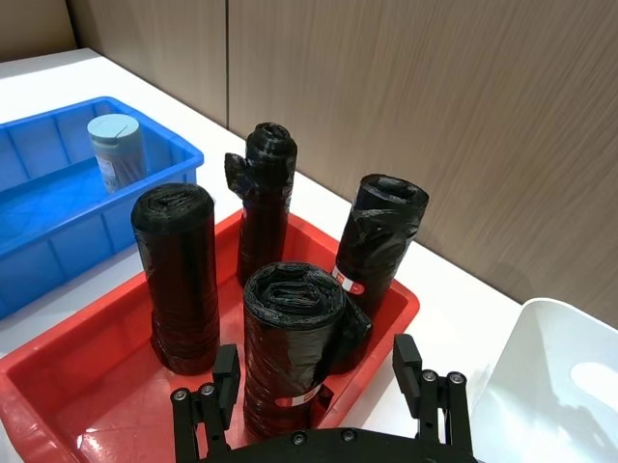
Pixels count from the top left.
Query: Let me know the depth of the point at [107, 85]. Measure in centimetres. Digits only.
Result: 61.8
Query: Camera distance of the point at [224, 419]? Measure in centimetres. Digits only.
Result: 13.5
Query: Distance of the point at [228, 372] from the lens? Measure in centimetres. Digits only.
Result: 14.6
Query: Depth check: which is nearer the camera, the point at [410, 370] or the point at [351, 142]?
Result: point at [410, 370]
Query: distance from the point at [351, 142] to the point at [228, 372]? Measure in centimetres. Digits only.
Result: 35.5
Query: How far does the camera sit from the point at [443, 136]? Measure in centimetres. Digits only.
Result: 38.0
